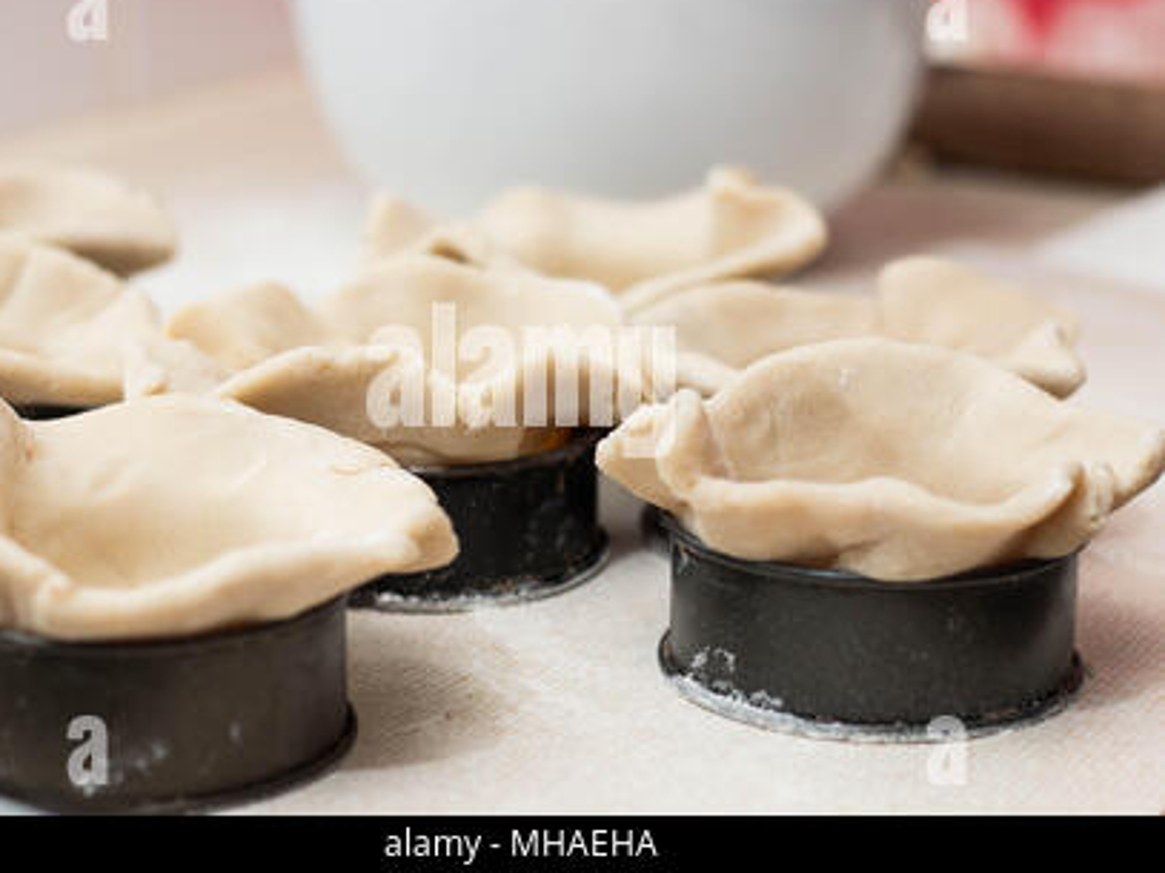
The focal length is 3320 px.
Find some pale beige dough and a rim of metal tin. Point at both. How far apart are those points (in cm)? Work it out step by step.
Pale beige dough: pixel (422, 359), depth ≈ 69.7 cm
Rim of metal tin: pixel (138, 645), depth ≈ 59.3 cm
Offset across the image ≈ 7.1 cm
Depth offset = 69.7 - 59.3 = 10.4 cm
Distance = √(offset across the image² + depth offset²) = √(7.1² + 10.4²) = 12.6 cm
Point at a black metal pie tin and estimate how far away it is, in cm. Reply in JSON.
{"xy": [135, 714], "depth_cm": 59.7}
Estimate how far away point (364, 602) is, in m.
0.704
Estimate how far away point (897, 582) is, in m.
0.626
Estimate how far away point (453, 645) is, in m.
0.686
